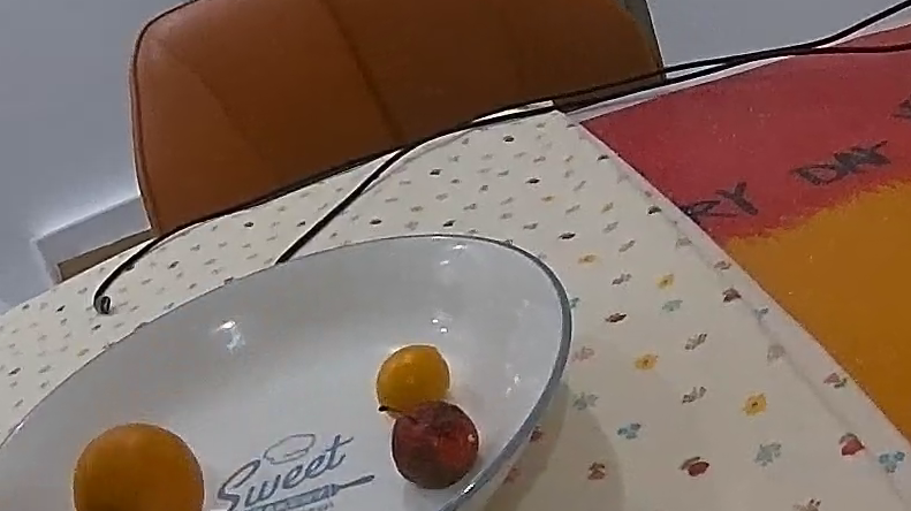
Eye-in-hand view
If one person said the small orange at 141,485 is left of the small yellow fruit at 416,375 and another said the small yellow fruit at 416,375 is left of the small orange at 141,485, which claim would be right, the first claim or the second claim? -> the first claim
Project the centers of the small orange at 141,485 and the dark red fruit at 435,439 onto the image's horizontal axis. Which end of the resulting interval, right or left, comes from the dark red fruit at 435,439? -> right
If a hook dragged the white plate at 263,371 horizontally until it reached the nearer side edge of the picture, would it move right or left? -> left
